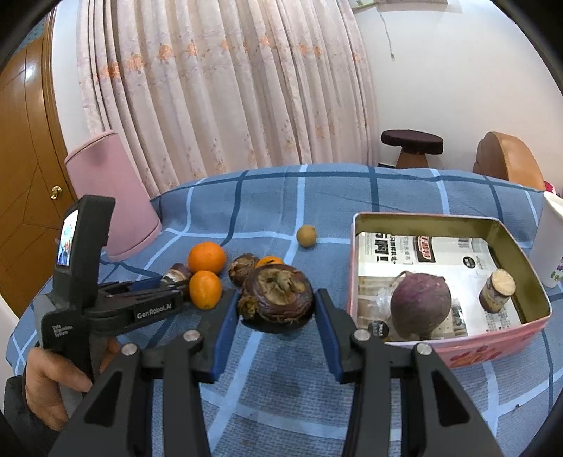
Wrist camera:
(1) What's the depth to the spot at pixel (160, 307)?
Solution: 142 millimeters, roughly.
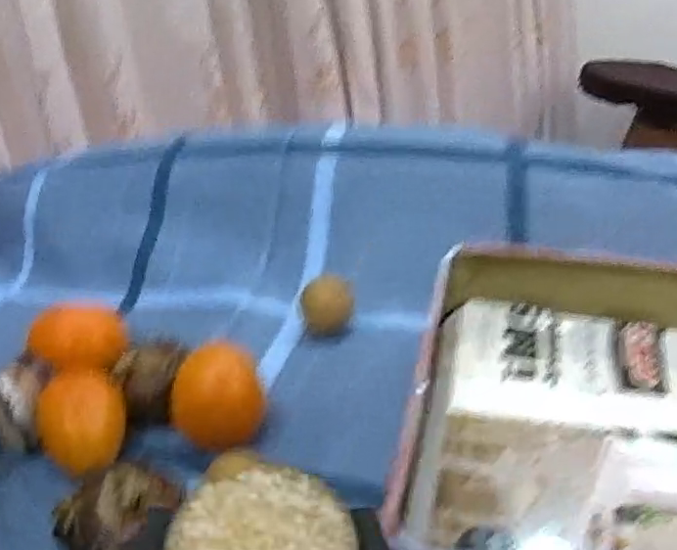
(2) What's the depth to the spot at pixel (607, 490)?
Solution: 181 millimeters, roughly.
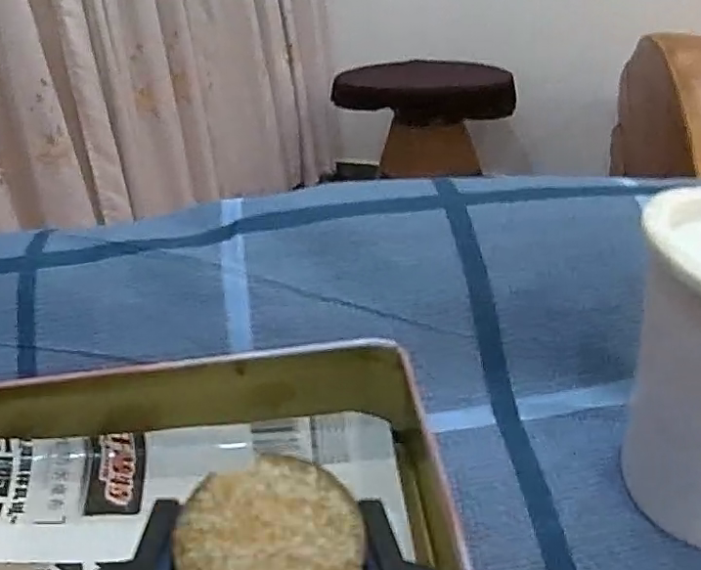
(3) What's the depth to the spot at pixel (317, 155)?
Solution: 2448 millimeters, roughly.
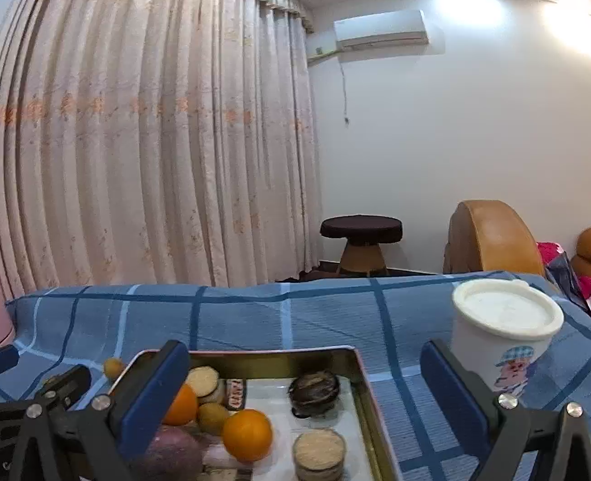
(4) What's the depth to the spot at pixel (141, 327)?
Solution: 288 millimeters, roughly.
